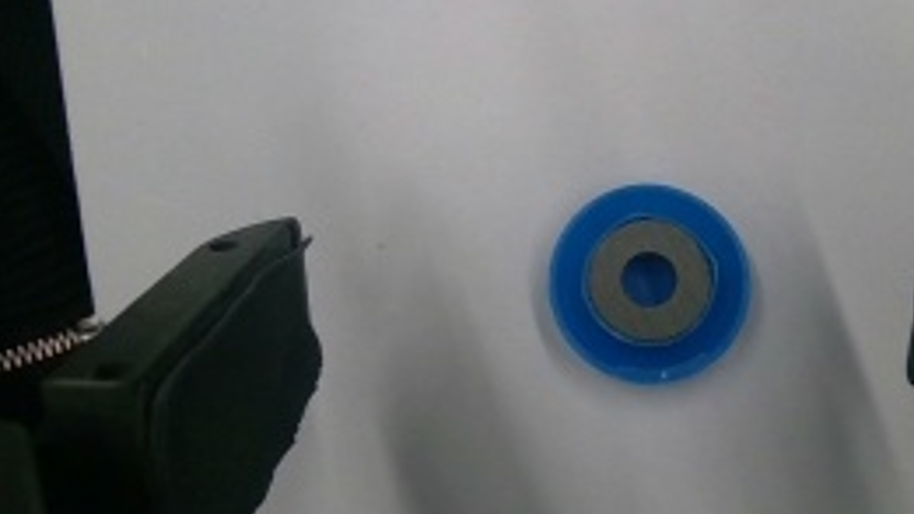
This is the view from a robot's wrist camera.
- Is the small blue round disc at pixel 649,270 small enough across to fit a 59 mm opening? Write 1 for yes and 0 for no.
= 1
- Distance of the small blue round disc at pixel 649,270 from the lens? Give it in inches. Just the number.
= 4.4
